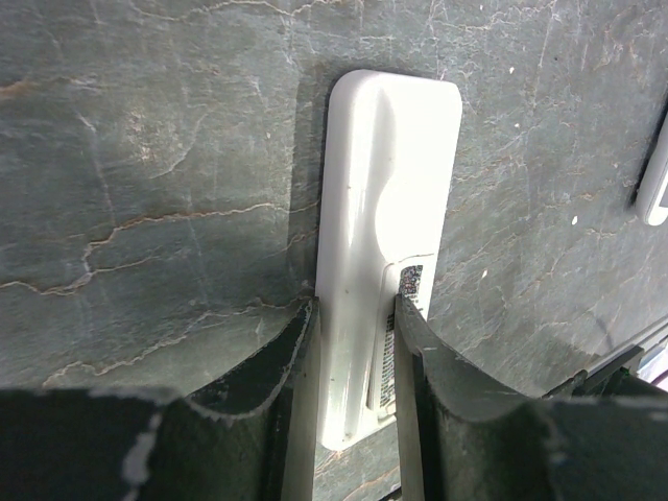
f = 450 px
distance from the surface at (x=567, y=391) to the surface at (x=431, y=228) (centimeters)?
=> 31.9
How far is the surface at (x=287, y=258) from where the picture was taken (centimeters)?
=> 14.1
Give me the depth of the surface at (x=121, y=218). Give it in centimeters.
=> 10.7
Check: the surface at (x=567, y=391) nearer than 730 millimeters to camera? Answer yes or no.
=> Yes.
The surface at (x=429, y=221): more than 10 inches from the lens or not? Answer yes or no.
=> No.
